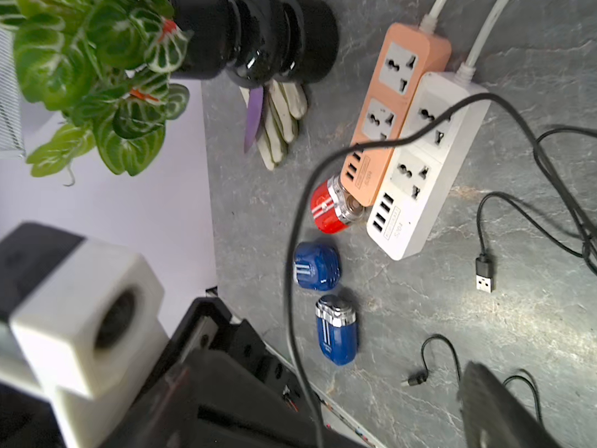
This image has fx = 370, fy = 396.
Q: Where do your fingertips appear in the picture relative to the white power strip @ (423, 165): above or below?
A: below
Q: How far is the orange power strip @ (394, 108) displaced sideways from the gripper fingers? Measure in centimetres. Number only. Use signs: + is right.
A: +5.8
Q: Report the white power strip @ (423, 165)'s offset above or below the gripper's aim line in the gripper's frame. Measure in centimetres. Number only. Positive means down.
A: +4.1
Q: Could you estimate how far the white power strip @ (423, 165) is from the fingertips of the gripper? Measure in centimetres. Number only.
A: 23.6
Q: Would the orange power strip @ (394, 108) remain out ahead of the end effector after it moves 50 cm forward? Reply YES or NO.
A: NO
